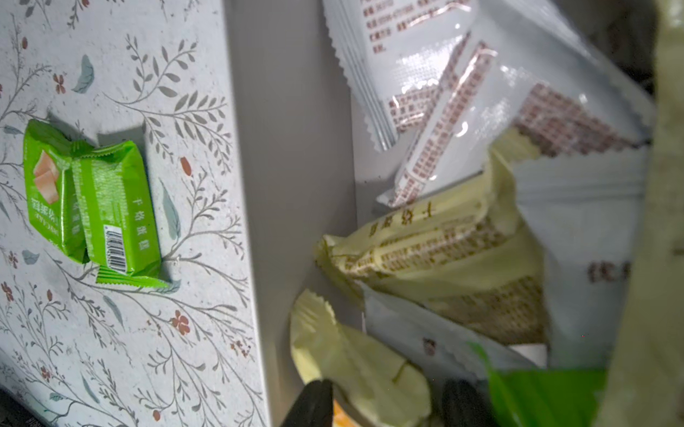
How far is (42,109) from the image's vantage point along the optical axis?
0.27m

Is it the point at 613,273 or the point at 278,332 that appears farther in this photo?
the point at 278,332

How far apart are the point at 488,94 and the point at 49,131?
0.27 metres

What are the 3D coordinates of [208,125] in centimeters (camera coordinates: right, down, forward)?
(-6.3, -4.0, 18.3)

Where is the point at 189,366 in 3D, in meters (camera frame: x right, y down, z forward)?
(-0.092, 0.087, 0.246)

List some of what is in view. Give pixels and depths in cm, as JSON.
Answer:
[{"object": "pale yellow packet", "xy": [382, 407], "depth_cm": 9.1}, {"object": "box", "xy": [541, 407], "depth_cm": 6.8}, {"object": "cookies", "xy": [450, 239], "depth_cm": 8.4}]

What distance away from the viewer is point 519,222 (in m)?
0.07

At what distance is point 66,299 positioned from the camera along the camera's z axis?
317mm

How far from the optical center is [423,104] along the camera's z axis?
9.8 cm

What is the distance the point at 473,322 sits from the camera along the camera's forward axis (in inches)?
3.62

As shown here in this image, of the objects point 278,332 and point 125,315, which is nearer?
point 278,332

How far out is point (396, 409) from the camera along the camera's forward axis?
9.0 centimetres

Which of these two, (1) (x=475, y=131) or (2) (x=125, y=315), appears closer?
(1) (x=475, y=131)

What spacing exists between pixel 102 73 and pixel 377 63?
18.8 cm

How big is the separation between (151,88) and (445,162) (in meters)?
0.17

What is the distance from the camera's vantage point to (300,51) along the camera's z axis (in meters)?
0.11

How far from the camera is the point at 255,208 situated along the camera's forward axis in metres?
0.10

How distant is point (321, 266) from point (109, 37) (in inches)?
7.00
